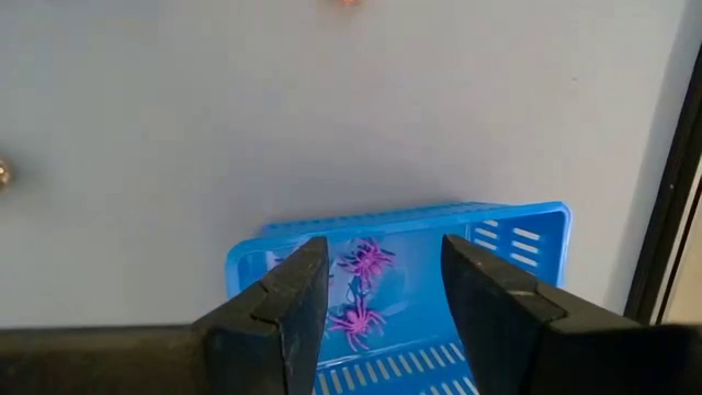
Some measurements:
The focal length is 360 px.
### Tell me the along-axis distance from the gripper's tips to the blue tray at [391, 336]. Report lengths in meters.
0.074 m

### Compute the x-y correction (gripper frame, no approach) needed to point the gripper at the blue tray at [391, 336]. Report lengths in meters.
right by 0.015 m and down by 0.098 m

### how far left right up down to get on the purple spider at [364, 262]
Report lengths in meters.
left by 0.002 m and down by 0.048 m

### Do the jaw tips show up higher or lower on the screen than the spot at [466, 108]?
lower

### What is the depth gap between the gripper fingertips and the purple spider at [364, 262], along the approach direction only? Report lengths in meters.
0.076 m

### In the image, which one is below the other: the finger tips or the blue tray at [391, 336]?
the blue tray at [391, 336]

